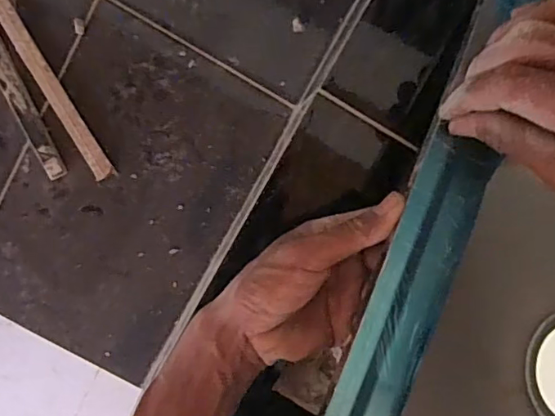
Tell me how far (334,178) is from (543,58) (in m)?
0.160

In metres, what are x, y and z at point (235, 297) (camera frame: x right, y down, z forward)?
(-0.027, 0.056, 0.324)

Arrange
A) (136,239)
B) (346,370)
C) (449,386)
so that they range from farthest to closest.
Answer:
1. (136,239)
2. (449,386)
3. (346,370)

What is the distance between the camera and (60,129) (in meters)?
0.460

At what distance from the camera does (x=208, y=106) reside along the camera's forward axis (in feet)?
1.541

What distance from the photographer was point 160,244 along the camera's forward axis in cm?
47.4

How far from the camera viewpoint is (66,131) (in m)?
0.456

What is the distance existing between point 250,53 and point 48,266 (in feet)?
0.865

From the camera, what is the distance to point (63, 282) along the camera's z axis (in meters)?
0.469

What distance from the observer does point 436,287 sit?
32.2cm

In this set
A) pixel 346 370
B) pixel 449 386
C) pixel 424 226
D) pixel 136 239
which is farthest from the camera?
pixel 136 239

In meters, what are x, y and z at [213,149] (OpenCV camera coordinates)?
(-0.058, -0.050, 0.473)

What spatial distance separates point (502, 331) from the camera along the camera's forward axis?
1.470 feet

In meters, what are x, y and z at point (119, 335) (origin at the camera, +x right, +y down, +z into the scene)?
(-0.150, 0.121, 0.478)

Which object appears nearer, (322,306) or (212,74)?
(322,306)

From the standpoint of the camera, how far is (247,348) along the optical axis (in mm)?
333

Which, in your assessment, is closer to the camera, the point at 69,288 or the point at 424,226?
the point at 424,226

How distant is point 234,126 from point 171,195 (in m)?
0.084

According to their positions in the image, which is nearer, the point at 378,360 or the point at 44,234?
the point at 378,360

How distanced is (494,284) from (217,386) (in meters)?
0.255

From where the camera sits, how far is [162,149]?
18.52 inches

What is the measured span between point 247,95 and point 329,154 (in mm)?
117

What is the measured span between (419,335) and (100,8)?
37.3cm
